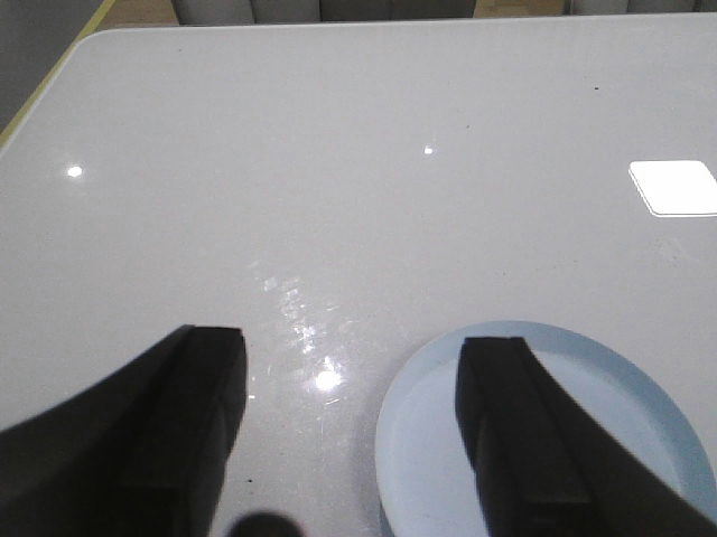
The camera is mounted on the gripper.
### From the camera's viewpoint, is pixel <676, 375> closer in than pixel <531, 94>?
yes

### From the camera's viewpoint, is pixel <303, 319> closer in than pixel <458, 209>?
yes

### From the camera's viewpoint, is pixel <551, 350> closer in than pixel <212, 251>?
yes

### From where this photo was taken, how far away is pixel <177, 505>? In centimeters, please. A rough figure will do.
8

